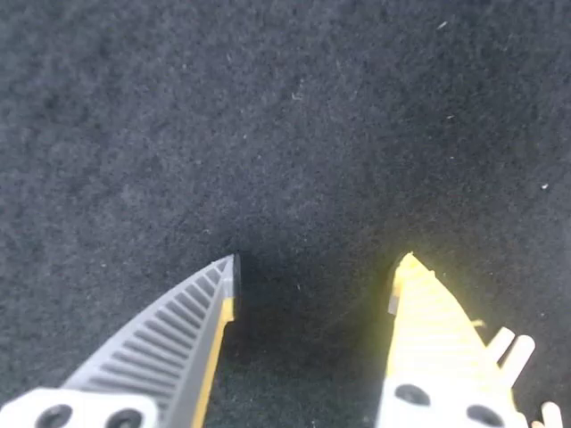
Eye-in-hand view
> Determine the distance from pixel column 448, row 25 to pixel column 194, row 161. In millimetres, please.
78 mm
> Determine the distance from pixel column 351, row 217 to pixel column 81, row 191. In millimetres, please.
75 mm
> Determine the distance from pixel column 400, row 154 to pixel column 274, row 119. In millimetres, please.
37 mm
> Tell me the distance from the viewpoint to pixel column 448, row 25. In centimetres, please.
11 cm
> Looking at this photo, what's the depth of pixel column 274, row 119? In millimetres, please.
111 mm
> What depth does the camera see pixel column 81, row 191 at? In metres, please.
0.11 m
